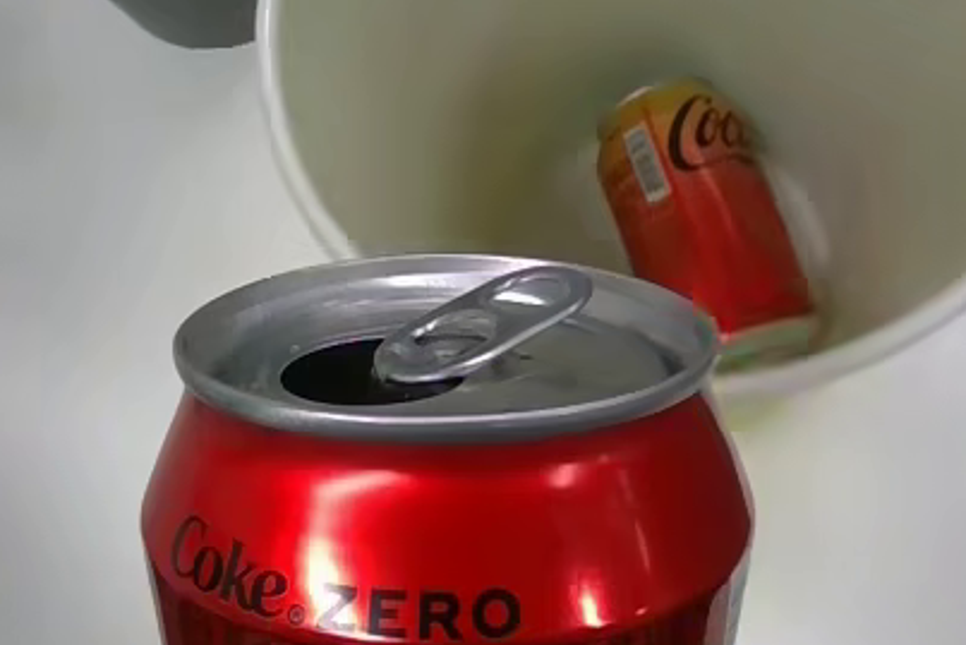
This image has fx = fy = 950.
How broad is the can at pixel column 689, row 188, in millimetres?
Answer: 63 mm
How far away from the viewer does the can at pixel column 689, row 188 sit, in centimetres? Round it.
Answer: 38 cm
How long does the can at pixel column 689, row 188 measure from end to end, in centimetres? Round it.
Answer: 12 cm
